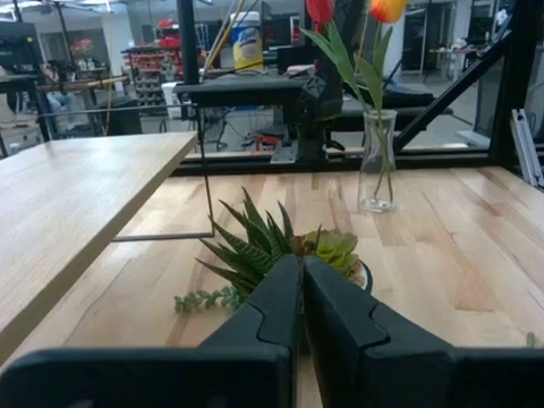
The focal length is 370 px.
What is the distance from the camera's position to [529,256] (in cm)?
44.5

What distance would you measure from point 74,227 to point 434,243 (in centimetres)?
42.5

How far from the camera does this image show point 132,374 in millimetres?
35

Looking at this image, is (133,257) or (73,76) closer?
(133,257)

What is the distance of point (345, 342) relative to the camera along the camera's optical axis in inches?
2.60

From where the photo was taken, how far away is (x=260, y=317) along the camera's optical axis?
67 millimetres

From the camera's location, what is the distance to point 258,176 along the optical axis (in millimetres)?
777

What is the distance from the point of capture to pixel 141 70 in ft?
12.12

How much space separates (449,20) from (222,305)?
4208 millimetres

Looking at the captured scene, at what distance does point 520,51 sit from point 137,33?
3.97m

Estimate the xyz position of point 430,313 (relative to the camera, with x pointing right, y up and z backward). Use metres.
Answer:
(0.154, -0.107, -0.357)

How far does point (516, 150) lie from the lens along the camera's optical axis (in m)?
0.72

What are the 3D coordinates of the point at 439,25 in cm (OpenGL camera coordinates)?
(168.6, 180.1, -370.7)

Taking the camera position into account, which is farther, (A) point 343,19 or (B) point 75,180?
(A) point 343,19

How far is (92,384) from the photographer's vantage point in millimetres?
35

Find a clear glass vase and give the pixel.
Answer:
[377,159]

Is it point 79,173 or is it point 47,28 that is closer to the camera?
point 79,173

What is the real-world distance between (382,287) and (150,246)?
0.33 m
